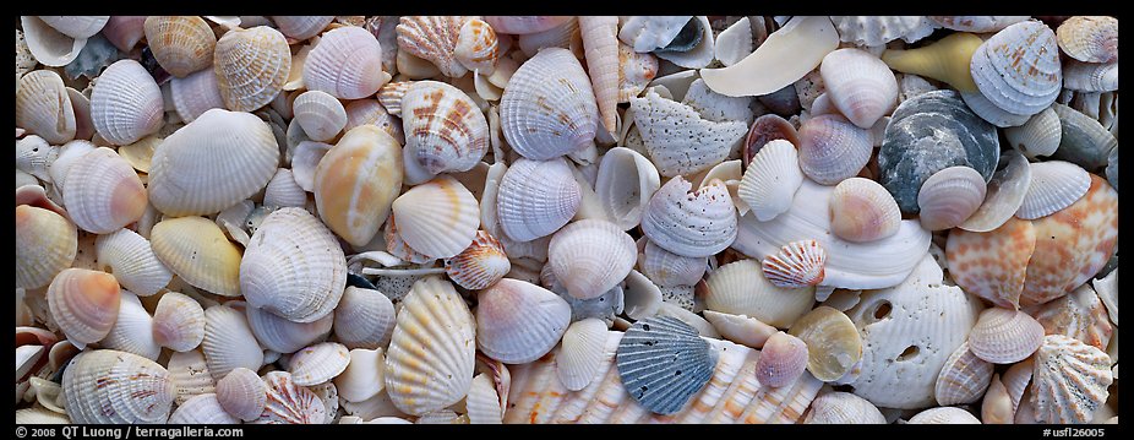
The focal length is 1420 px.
Prompt: I'm about to grab the gray shell located at <933, 144>. How wide is it? Report lengths in millimetres. Use a full sentence.
Response: The estimated width of the gray shell located at <933, 144> is 40 mm.

Prompt: Do you know how wide the fan-shaped shell located at <549, 107> is? Report lengths in millimetres. Use a full sentence.
Response: The width across the fan-shaped shell located at <549, 107> works out to 33 mm.

Prompt: how wide the seashell located at <909, 336> is? Report lengths in millimetres. Use a full sentence.
Response: The real-world width of the seashell located at <909, 336> is close to 51 mm.

